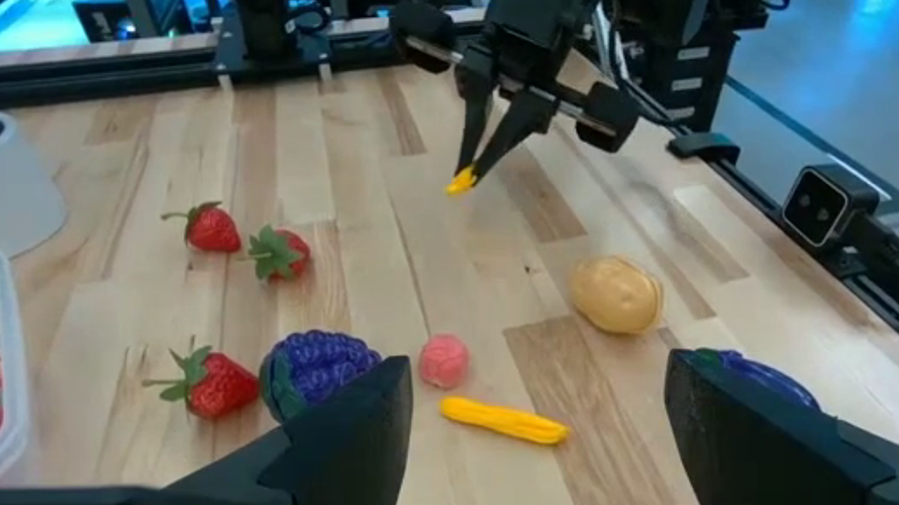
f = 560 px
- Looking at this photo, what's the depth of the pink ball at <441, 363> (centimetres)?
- 30.3 centimetres.
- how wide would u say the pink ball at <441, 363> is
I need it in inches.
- My estimate is 1.0 inches.
